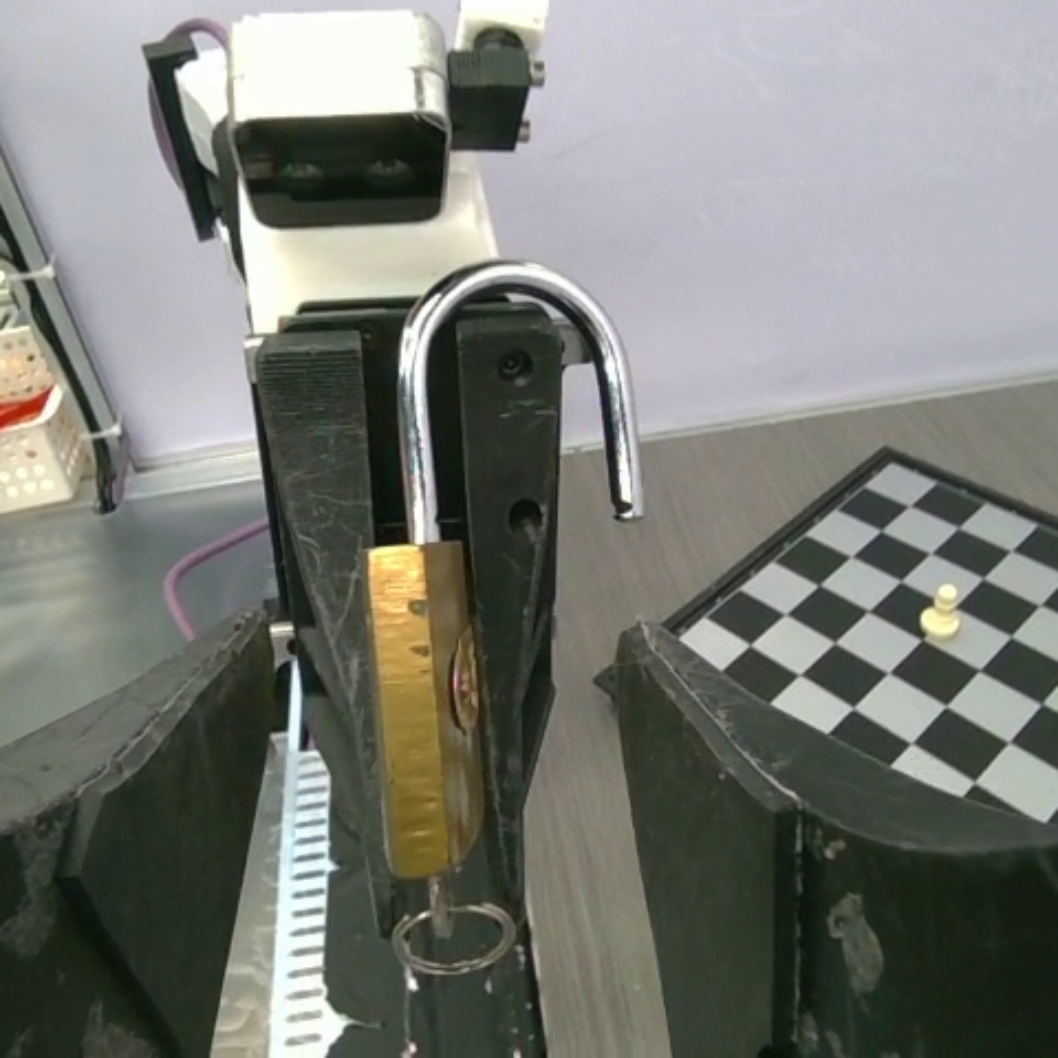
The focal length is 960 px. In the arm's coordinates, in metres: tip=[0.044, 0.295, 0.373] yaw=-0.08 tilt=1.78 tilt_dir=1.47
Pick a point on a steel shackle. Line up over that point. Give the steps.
Steel shackle: pixel (499, 276)
Going straight down, the gripper lands at: (441, 639)
Error right in the picture: about 0.013 m
Error up in the picture: about 0.084 m
Picture right, in the arm's axes = (cos(yaw), sin(yaw)) = (cos(-0.08), sin(-0.08)) = (0.997, -0.080)
Picture up, in the arm's axes = (-sin(yaw), cos(yaw)) = (0.080, 0.997)
Move = error right * picture right + error up * picture up = 0.013 * (0.997, -0.080) + 0.084 * (0.080, 0.997) = (0.020, 0.083) m
Goal = tip + move = (0.044, 0.295) + (0.020, 0.083) = (0.064, 0.378) m
Distance to move = sqrt(0.020^2 + 0.083^2) = 0.085 m
Lined up to begin with (within 0.02 m)? 0.085 >= 0.02, so no
